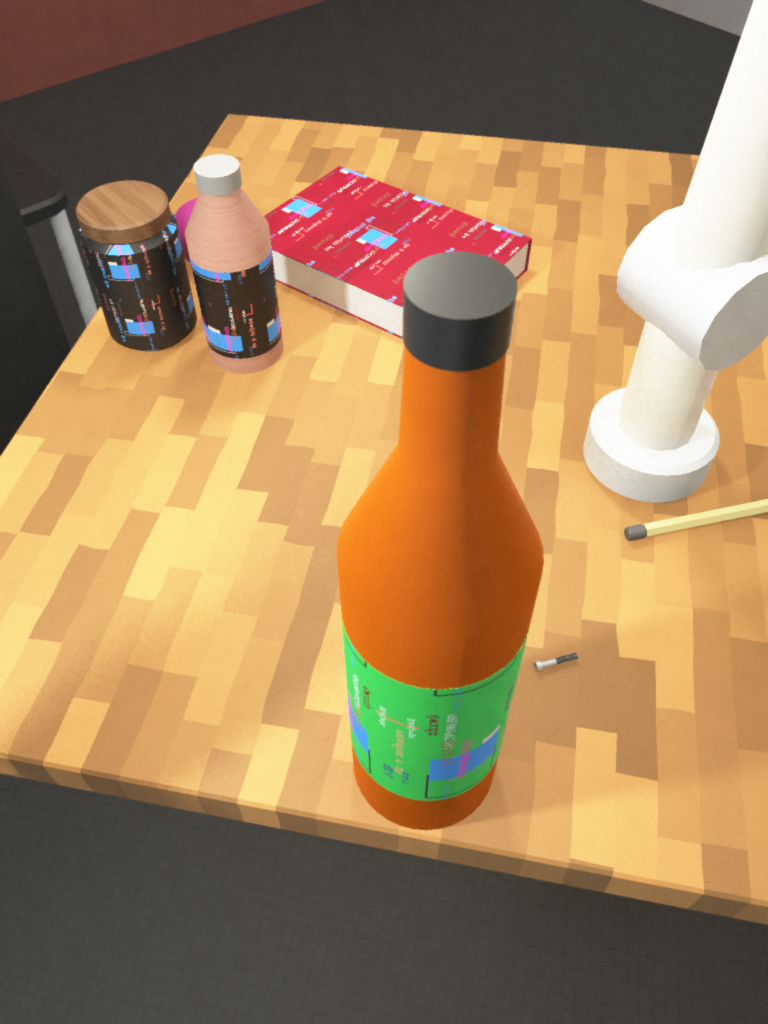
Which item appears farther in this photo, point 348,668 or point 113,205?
point 113,205

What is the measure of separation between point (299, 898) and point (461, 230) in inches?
33.90

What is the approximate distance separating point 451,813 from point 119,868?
88.0cm

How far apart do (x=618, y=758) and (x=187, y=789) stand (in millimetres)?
230

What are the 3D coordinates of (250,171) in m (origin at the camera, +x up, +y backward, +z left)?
(0.343, -0.849, 0.135)

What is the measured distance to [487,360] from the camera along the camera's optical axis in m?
0.224

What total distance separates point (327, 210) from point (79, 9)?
2.389 m

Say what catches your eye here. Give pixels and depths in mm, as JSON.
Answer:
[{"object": "bottle", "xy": [439, 560], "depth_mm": 271}, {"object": "jar", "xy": [137, 264], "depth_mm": 604}]

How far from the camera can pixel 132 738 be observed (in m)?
0.461

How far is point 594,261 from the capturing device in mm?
747

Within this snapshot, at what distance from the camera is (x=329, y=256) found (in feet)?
2.290

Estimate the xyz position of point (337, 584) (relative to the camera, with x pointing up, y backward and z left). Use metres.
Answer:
(-0.045, -0.525, 0.029)

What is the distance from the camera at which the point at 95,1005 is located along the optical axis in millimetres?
1029

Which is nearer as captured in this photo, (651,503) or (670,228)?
(670,228)

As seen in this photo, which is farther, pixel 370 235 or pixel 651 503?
pixel 370 235

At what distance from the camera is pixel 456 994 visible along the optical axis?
1.035 metres

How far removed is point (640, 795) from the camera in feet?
1.441

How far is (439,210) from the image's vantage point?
0.743m
